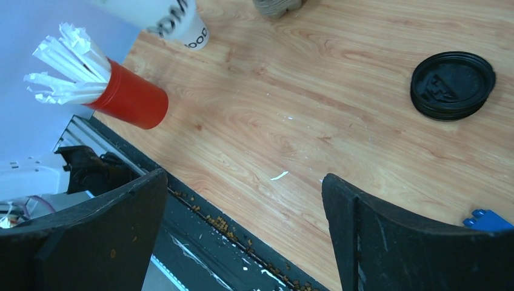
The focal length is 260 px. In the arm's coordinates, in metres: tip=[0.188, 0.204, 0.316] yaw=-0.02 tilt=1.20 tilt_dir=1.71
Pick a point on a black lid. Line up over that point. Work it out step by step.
Black lid: pixel (454, 77)
Where the gripper would land: (323, 205)
Offset right in the picture ~ 0.196 m
Offset up in the picture ~ 0.166 m
Picture right, in the arm's axes = (cos(yaw), sin(yaw)) = (cos(-0.02), sin(-0.02)) = (1.000, -0.020)
Picture up, in the arm's axes = (-sin(yaw), cos(yaw)) = (0.020, 1.000)
Move = offset right * picture right + offset up * picture up = 0.196 * (1.000, -0.020) + 0.166 * (0.020, 1.000) = (0.199, 0.162) m
Goal = tip + move = (0.188, 0.204) + (0.199, 0.162) = (0.387, 0.366) m
Distance to move = sqrt(0.199**2 + 0.162**2) = 0.257 m
Lined up before the move (within 0.02 m)? 0.257 >= 0.02, so no
